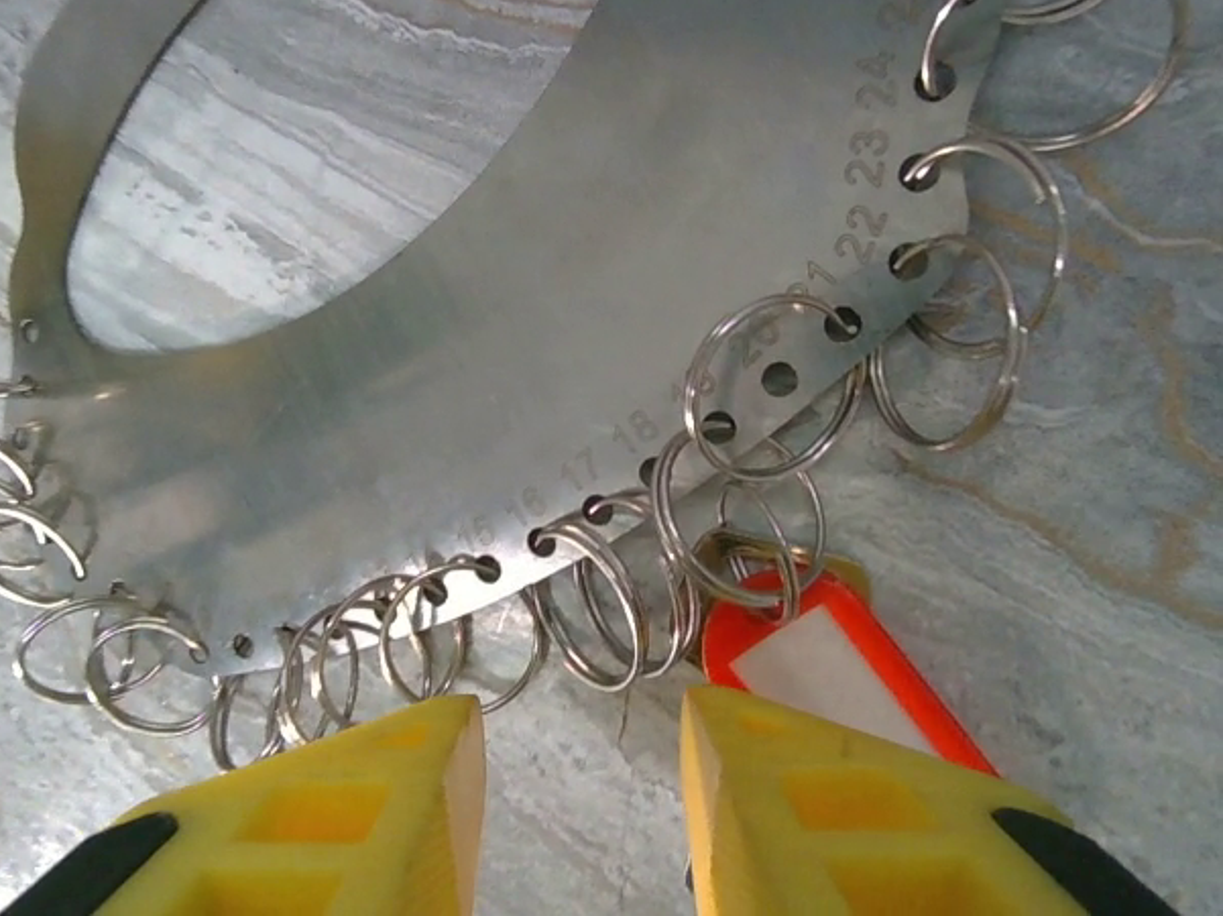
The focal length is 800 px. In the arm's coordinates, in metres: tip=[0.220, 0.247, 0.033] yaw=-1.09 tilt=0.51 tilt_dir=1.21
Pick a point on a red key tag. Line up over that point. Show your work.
Red key tag: at (817, 660)
Going straight down, the gripper lands at: (629, 673)
Error right in the picture ≈ 0.025 m
Error up in the picture ≈ 0.005 m
Picture right, in the arm's axes = (cos(yaw), sin(yaw)) = (cos(-1.09), sin(-1.09)) = (0.462, -0.887)
Picture up, in the arm's axes = (-sin(yaw), cos(yaw)) = (0.887, 0.462)
Move = error right × picture right + error up × picture up = 0.025 × (0.462, -0.887) + 0.005 × (0.887, 0.462) = (0.016, -0.020) m
New position = tip + move = (0.220, 0.247) + (0.016, -0.020) = (0.236, 0.227) m
Length of the move = √(0.016² + (-0.020)²) = 0.026 m
Already lined up (within 0.02 m)? 0.026 ≥ 0.02, so no
